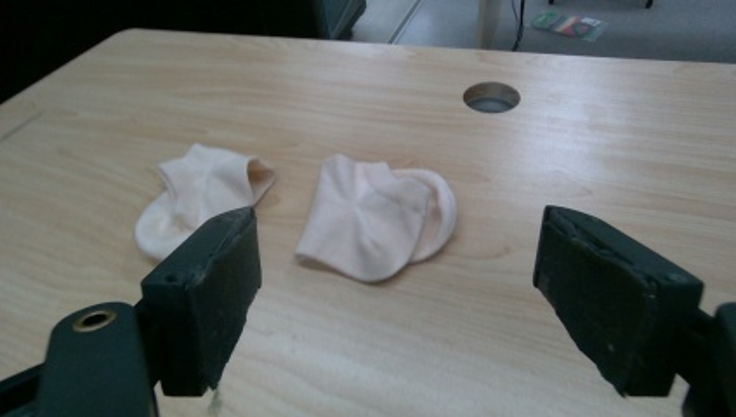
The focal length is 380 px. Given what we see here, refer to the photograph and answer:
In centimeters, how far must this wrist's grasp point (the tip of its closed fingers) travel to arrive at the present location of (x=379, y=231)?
14.0

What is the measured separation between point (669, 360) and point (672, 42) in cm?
173.6

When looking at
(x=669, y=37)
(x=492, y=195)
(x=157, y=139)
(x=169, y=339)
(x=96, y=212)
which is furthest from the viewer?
(x=669, y=37)

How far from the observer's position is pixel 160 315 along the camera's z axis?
0.06 metres

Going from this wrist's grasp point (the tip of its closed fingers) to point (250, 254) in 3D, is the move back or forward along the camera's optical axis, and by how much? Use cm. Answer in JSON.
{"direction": "back", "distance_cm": 2.7}

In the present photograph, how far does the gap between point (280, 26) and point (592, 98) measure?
35.56 inches

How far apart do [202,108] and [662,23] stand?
1.74m

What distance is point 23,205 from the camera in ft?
1.06

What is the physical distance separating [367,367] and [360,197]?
11.8 cm

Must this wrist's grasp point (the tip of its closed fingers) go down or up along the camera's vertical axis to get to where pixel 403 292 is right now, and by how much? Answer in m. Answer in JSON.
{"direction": "down", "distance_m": 0.044}

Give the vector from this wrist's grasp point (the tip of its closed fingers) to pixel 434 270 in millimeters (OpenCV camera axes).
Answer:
(33, 32, 120)

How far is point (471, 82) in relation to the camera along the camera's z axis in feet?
1.18

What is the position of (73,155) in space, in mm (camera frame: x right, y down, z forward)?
(-285, -51, 364)

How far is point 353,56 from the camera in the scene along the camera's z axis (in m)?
0.42

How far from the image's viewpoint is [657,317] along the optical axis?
0.06 meters

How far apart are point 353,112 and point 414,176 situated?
0.10 m

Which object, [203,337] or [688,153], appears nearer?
[203,337]

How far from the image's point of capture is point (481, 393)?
0.602 feet

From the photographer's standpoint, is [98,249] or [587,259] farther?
[98,249]

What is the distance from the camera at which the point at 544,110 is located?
0.32m

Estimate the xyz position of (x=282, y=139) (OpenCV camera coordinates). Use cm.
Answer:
(-7.6, -6.1, 33.7)

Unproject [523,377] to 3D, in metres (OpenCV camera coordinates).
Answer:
(0.077, 0.084, 0.186)

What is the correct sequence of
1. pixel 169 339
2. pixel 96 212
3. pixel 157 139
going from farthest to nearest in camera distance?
1. pixel 157 139
2. pixel 96 212
3. pixel 169 339

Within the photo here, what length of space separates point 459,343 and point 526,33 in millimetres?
1587

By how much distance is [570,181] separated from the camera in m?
0.27

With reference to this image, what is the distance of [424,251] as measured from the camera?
241mm

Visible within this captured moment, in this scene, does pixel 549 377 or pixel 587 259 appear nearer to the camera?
pixel 587 259
